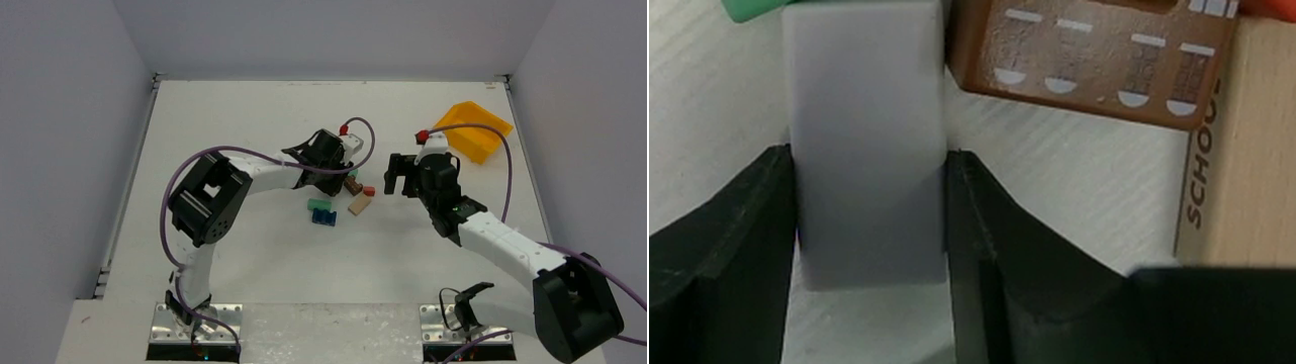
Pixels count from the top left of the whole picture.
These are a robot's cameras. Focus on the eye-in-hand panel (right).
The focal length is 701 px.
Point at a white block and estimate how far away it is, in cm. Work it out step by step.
Pixel: (866, 98)
Opposite edges: (790, 145), (945, 139)
Span in pixels = √((945 − 790)² + (145 − 139)²) = 155 px
Real span ≈ 3.0 cm
Depth = focal length × real span ÷ span in pixels = 701 × 3.0 ÷ 155 = 13.6 cm
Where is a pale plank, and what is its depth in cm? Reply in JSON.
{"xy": [1279, 133], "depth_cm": 14.8}
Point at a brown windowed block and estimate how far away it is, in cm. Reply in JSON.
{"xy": [1099, 35], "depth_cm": 12.2}
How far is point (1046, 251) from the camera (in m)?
0.089
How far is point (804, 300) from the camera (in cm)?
16.3
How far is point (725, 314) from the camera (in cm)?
9.1
